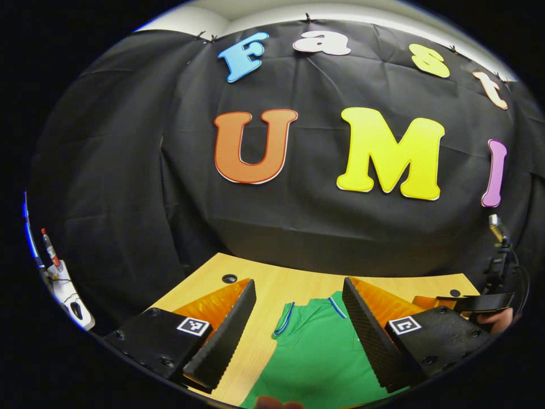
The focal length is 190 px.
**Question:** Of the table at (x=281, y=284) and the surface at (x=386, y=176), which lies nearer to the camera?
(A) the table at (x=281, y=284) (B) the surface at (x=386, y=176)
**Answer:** B

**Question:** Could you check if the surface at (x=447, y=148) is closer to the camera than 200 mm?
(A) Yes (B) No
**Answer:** B

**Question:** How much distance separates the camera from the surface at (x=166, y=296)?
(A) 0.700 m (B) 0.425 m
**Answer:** B

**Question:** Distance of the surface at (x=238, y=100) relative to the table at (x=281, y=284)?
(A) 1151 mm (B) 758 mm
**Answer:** B

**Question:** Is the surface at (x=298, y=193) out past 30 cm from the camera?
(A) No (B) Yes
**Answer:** B

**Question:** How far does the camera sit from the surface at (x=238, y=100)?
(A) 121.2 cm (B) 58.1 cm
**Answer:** B

